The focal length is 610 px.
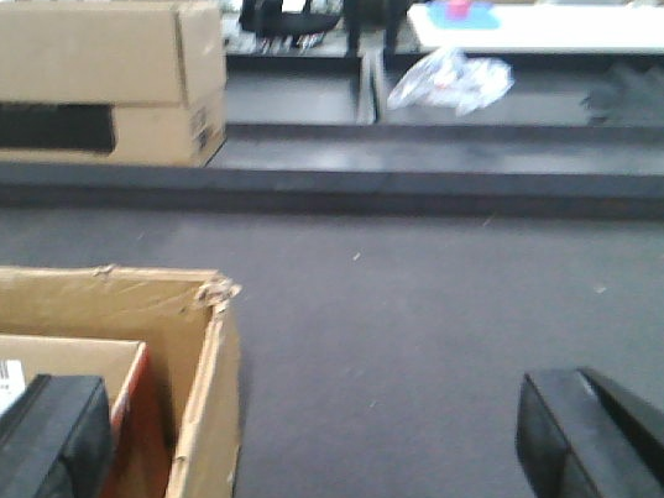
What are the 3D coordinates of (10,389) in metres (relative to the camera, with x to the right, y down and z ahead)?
(-0.202, 0.089, 0.380)

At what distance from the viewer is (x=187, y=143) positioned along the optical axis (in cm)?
85.8

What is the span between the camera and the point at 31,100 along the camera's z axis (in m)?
0.814

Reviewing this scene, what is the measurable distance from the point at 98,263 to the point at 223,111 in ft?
1.248

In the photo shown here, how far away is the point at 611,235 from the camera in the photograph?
0.845 meters

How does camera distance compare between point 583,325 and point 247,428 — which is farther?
point 583,325

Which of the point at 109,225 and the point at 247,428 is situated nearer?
the point at 247,428

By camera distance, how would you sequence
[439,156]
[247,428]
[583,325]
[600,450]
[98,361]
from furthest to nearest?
[439,156] > [583,325] > [247,428] > [98,361] > [600,450]

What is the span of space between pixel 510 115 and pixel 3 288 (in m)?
1.248

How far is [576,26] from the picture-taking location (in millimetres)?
2044

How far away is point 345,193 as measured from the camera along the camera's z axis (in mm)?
862

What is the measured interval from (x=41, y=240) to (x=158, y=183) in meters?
0.173

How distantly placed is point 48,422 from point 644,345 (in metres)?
0.683

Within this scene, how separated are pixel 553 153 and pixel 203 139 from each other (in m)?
0.580

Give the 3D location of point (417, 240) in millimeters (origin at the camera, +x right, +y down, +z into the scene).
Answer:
(114, -12, 827)

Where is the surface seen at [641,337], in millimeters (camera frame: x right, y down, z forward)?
(327, 94, 669)

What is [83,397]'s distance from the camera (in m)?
0.096

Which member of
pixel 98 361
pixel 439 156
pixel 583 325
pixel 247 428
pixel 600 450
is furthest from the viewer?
pixel 439 156

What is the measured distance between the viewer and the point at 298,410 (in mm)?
569

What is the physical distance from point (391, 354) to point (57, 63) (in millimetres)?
572

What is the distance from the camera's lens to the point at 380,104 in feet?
4.602

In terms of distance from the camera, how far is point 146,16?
776mm
